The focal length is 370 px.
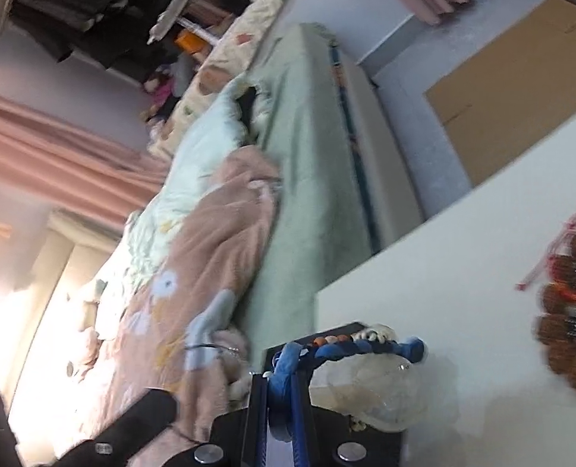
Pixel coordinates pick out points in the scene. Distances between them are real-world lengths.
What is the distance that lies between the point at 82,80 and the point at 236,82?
185.7 centimetres

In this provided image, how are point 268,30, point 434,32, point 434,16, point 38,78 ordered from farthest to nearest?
1. point 38,78
2. point 268,30
3. point 434,32
4. point 434,16

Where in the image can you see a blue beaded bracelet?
[371, 348]

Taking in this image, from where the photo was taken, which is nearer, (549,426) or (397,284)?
(549,426)

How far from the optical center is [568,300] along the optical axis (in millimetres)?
156

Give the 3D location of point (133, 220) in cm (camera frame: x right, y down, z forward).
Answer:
(-67.5, -7.3, 150.8)

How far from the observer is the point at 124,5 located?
188.4cm

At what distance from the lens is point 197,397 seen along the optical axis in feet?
1.305

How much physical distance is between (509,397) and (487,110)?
100.4cm

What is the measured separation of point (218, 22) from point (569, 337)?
2.508 m

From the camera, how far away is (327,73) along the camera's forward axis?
3.377 ft

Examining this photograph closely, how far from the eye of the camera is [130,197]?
7.098 feet

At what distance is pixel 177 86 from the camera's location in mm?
2214

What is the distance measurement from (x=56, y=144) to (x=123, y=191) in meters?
0.546

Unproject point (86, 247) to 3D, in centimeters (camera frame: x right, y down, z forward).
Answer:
(-145.3, 5.7, 236.2)

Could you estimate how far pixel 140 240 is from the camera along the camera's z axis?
4.122 ft

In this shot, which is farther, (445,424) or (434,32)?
(434,32)

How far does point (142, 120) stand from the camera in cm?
231.3
